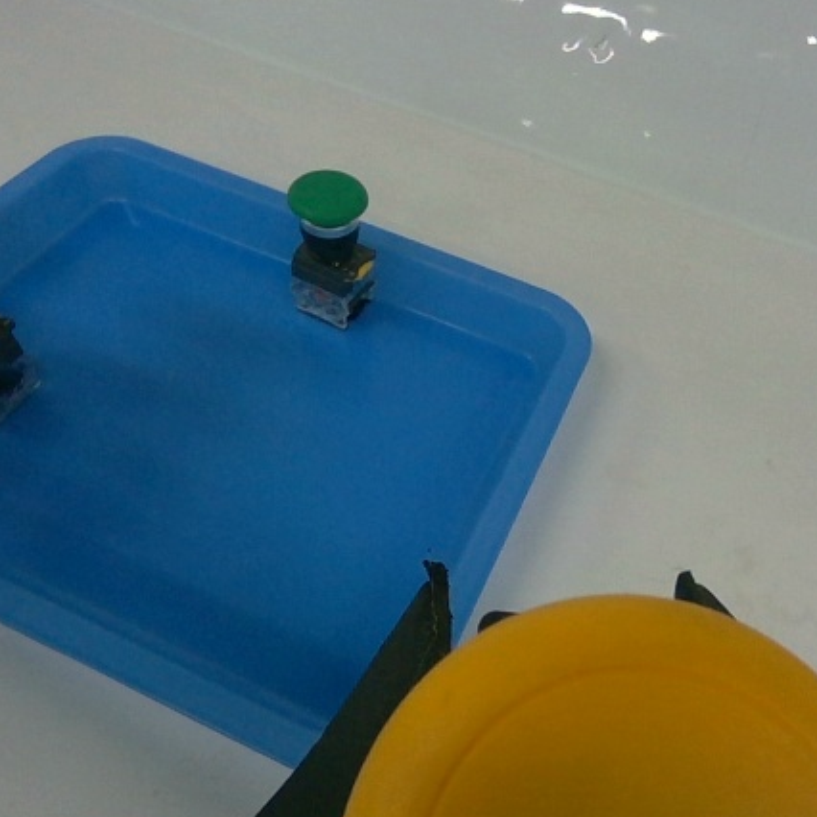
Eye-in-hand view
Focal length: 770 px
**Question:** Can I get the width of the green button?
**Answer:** 0.037 m

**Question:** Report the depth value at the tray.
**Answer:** 0.345 m

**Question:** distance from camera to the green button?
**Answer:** 0.363 m

